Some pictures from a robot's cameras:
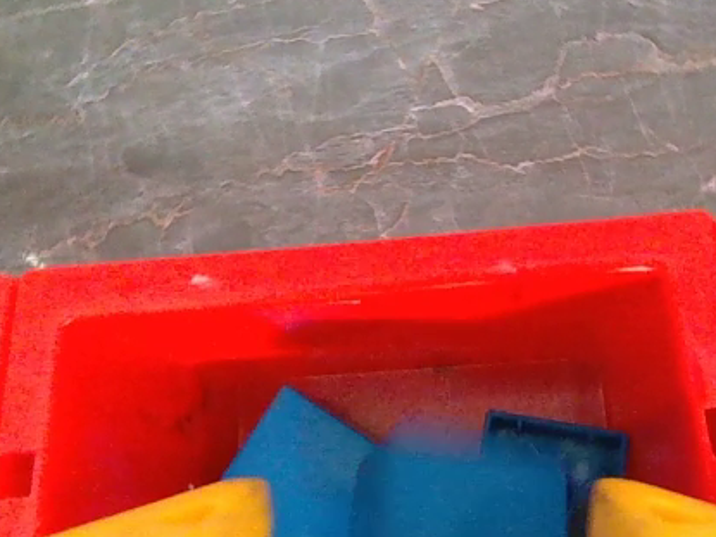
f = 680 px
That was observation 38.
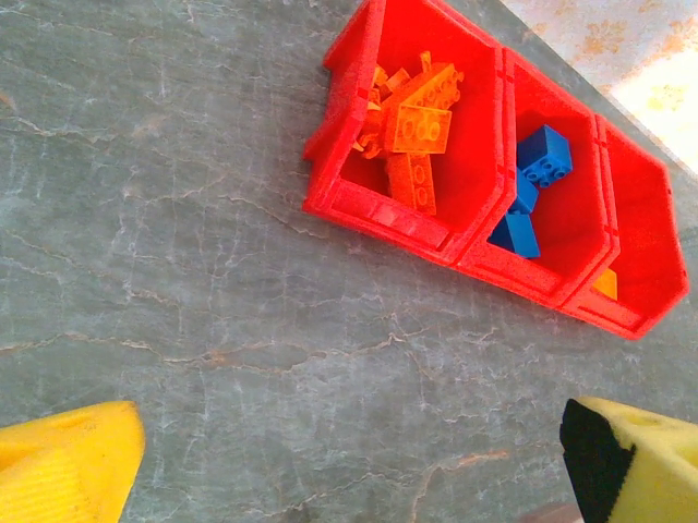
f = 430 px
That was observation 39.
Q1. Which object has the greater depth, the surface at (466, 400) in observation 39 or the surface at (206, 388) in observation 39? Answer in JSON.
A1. {"value": "surface at (466, 400) in observation 39"}

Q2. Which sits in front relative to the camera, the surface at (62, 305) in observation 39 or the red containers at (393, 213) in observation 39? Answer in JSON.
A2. {"value": "surface at (62, 305) in observation 39"}

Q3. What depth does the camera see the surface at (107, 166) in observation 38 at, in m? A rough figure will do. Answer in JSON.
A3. {"value_m": 0.22}

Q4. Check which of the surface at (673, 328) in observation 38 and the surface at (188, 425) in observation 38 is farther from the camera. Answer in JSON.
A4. {"value": "surface at (188, 425) in observation 38"}

